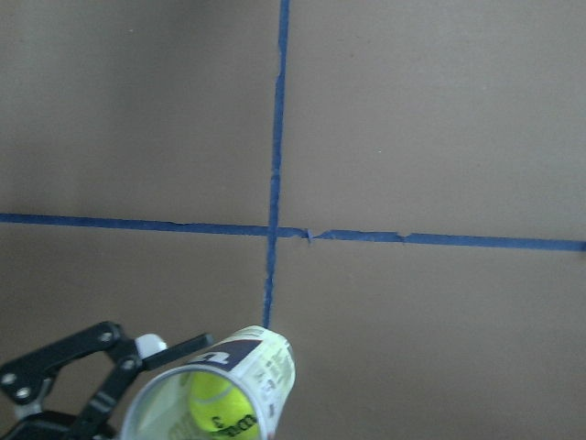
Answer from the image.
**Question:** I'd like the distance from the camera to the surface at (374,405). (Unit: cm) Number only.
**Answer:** 40.4

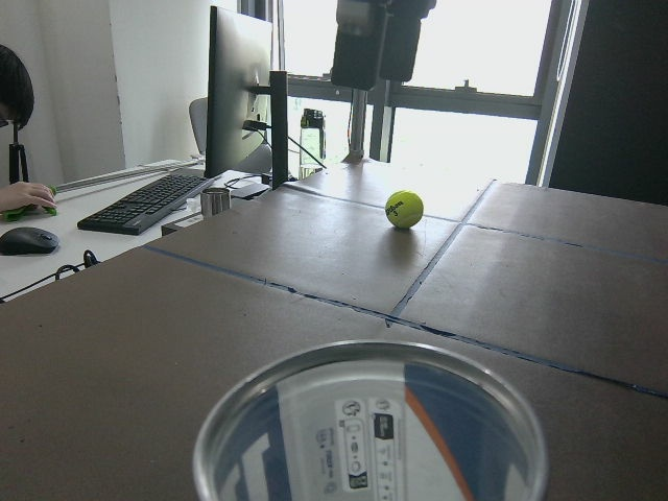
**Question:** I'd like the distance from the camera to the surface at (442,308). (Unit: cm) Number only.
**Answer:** 60.9

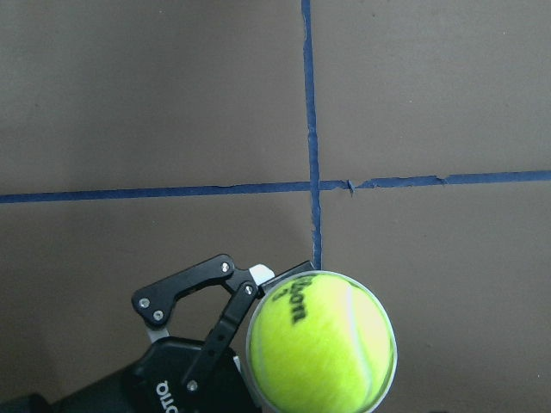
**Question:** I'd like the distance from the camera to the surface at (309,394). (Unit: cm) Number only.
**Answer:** 17.4

